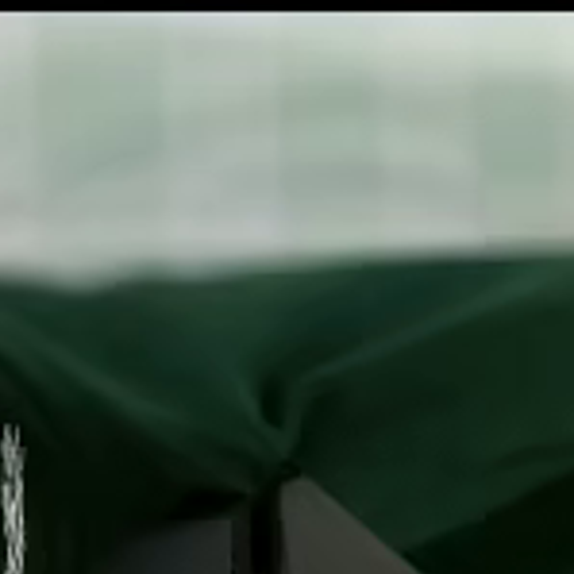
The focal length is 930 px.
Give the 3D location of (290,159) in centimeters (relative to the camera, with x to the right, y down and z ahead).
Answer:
(0.1, -4.1, 30.4)

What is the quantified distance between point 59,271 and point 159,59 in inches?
2.84

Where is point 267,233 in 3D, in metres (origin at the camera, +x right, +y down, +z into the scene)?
(-0.006, -0.017, 0.300)

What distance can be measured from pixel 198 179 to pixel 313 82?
0.173 feet

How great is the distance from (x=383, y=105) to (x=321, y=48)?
2.9 centimetres

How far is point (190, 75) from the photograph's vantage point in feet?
0.954

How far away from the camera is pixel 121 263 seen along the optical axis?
0.279 m

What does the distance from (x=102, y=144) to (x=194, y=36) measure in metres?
0.046

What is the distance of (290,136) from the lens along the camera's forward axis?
0.999ft

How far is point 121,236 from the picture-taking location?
27.9cm

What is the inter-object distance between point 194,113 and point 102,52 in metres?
0.033

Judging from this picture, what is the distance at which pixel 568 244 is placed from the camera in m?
0.353

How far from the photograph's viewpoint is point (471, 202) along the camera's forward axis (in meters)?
0.334

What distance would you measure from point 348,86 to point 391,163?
0.029 metres

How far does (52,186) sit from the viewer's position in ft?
0.889

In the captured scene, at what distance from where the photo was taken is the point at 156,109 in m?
0.285

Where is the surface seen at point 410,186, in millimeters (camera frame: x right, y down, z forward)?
(42, -34, 323)

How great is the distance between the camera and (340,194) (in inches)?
12.27
